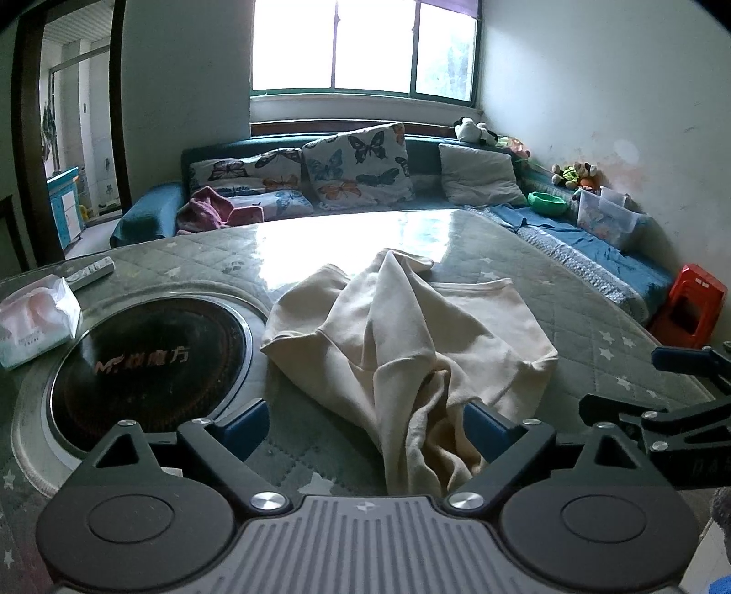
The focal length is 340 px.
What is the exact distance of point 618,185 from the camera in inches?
59.57

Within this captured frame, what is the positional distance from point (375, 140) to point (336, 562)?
6.260 feet

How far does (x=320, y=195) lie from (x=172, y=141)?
89.7 cm

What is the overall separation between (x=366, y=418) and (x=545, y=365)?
0.159 meters

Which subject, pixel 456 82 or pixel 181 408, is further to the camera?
pixel 456 82

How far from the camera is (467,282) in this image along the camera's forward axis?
40.4 cm

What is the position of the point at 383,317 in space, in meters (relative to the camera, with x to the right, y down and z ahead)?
(0.011, -0.003, 0.249)

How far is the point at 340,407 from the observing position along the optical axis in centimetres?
23.1

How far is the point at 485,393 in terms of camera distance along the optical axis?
9.50 inches

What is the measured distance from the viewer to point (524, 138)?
7.000ft

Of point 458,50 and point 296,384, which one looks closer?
point 296,384

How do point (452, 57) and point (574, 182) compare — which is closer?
point (574, 182)

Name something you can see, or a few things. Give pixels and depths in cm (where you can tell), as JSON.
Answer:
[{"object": "round black cooktop", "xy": [145, 361], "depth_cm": 25.6}, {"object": "green quilted table", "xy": [594, 329], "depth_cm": 33.8}, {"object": "red stool", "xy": [693, 304]}, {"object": "cream garment", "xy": [402, 347], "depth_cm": 22.0}, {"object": "tissue pack", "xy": [34, 320]}, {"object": "remote", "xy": [88, 273], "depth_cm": 35.5}]

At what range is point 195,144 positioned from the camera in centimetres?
146.3

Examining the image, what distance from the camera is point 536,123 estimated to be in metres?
1.965

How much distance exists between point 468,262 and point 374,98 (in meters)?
2.360

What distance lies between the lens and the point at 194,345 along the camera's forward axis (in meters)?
0.281

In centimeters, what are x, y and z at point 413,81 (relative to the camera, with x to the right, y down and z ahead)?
(37.1, -197.3, 224.4)
